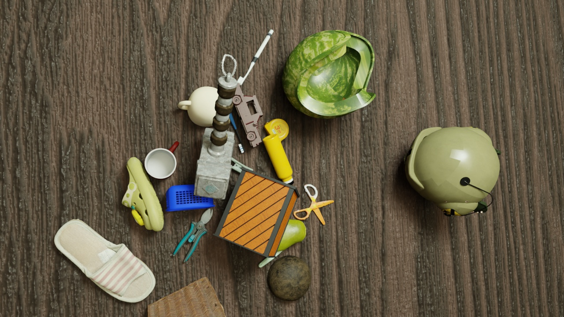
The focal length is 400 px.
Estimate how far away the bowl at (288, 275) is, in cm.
107.8
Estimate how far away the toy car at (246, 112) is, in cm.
107.0
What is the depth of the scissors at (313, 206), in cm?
113.3
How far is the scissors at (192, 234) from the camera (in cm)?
103.4
